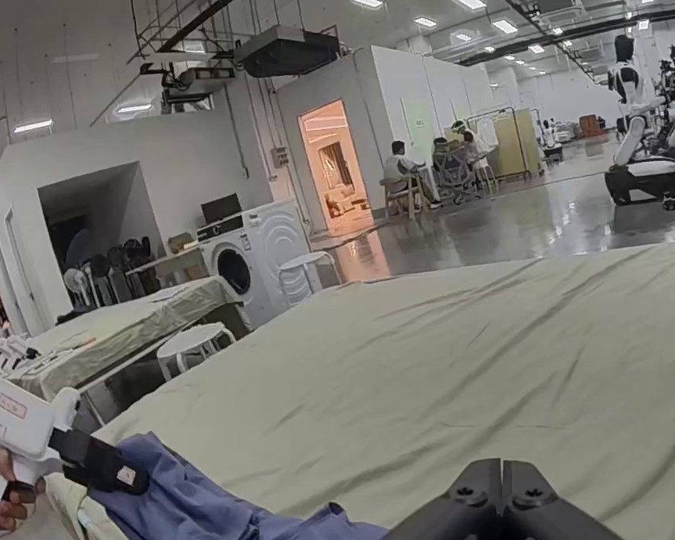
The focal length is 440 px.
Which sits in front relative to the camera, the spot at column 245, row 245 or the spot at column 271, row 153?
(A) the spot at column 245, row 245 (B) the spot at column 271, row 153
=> A
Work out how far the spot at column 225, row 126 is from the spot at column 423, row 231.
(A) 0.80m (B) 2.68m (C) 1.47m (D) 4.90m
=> D
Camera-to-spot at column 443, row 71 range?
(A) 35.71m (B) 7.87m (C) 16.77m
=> B
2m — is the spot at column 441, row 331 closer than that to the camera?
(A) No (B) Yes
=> B
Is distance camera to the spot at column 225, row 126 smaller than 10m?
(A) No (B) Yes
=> B
